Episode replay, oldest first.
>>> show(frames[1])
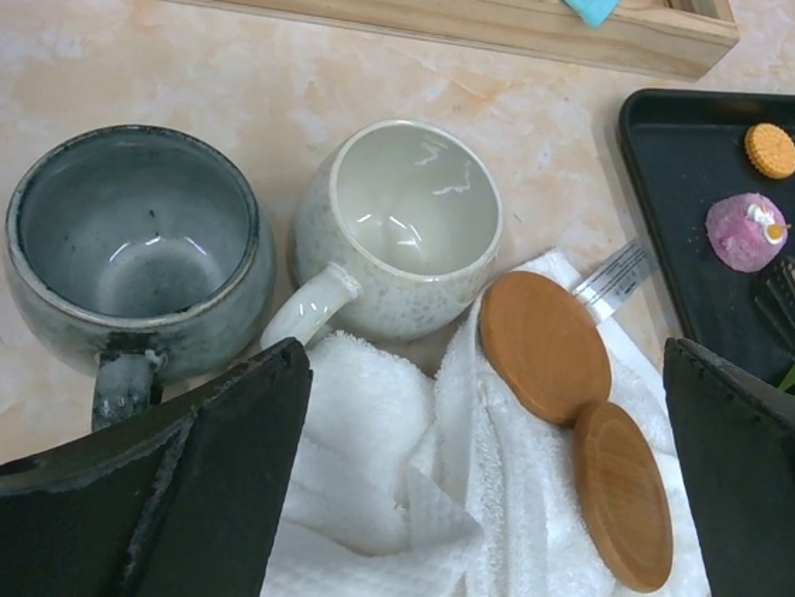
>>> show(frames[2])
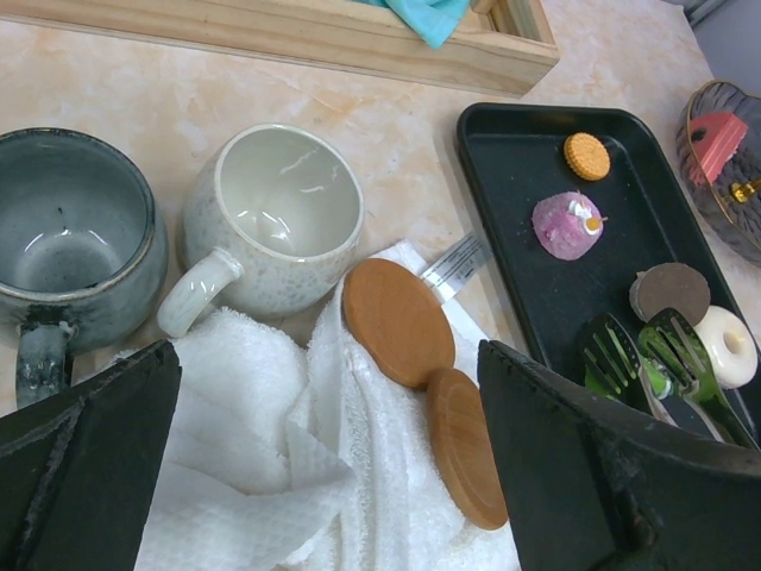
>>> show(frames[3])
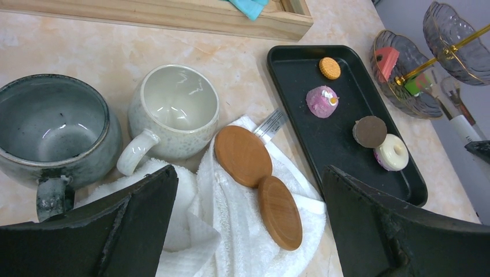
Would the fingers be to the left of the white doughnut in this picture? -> yes
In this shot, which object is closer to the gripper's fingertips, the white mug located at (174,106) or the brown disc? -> brown disc
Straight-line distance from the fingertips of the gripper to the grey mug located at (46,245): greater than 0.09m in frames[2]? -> yes
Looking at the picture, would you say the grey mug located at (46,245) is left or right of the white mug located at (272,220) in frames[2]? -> left
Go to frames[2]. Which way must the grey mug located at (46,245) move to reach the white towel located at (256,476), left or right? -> right
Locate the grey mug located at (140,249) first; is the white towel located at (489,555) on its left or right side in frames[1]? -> right
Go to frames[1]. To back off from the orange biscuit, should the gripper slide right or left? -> left
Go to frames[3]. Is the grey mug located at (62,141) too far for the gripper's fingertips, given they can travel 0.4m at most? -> no
